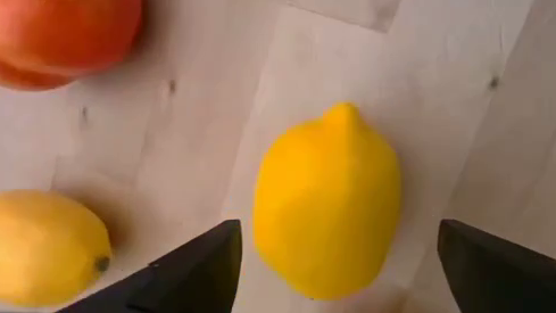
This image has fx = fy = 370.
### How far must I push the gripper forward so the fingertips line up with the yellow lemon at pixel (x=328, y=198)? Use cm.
1.1 centimeters along the approach axis.

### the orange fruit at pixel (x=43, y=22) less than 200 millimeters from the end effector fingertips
Yes.

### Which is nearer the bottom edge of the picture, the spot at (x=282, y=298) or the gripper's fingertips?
The spot at (x=282, y=298) is closer to the bottom edge than the gripper's fingertips.

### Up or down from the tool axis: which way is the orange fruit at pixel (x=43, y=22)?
Go up.

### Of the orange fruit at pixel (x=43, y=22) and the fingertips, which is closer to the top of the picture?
The orange fruit at pixel (x=43, y=22) is closer to the top edge than the fingertips.

